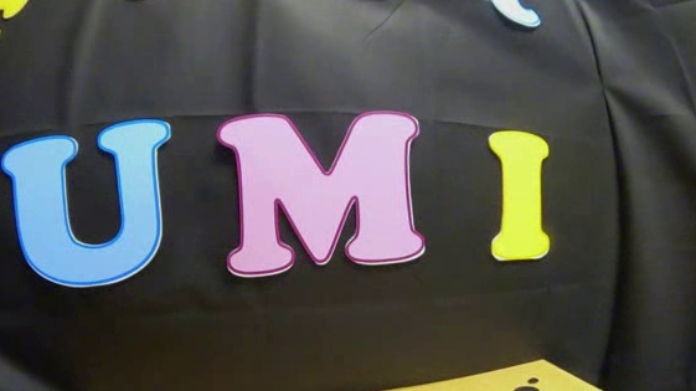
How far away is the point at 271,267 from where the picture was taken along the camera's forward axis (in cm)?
69.1

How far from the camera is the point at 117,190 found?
0.631 metres

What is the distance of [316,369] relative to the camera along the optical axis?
2.309 feet

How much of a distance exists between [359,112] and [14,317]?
0.842 meters

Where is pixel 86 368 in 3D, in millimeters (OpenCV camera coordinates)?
(-529, 359, 604)

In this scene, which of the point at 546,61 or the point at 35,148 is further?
the point at 546,61

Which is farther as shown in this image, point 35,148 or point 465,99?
point 465,99

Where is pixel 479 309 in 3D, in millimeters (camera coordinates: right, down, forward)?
(278, 262, 779)

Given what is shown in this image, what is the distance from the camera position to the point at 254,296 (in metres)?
0.688

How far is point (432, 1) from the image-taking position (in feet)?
2.747

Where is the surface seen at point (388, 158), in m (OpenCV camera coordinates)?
(0.076, -0.081, 0.749)

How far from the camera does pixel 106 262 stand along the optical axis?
24.11 inches

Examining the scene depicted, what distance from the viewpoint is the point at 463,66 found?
2.721 feet

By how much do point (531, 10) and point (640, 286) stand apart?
0.895 meters

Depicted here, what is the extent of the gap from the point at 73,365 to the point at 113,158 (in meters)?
0.473

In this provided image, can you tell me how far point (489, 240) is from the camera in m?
0.794

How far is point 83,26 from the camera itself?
2.103ft

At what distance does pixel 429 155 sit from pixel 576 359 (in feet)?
2.262

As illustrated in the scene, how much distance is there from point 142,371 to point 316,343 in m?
0.356

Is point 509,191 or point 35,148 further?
point 509,191

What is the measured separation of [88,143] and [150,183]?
16.3cm
